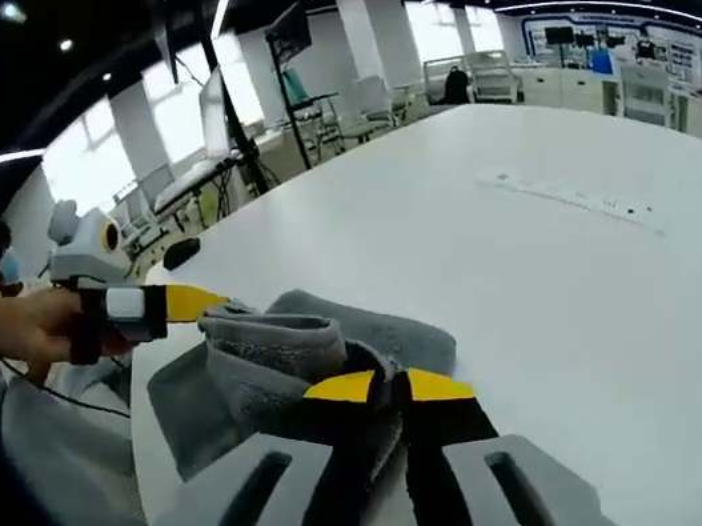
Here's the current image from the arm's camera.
distance camera to the point at <504, 240> (metres) ... 0.26
range to the point at <237, 80> (metres) ... 3.60
the point at <520, 133> camera depth (metres) ... 0.49
